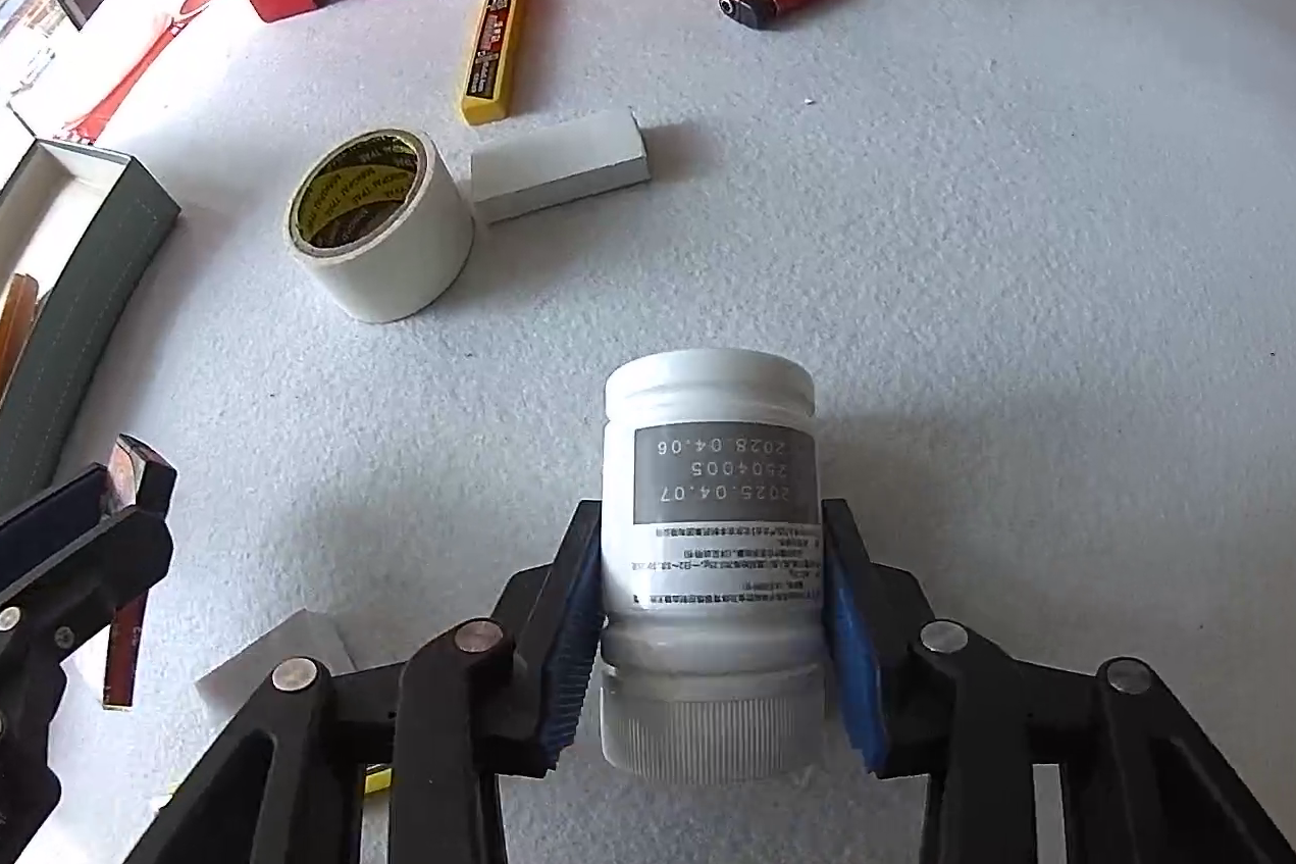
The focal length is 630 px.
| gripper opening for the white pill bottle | 35 mm. |
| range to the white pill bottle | 90 mm. |
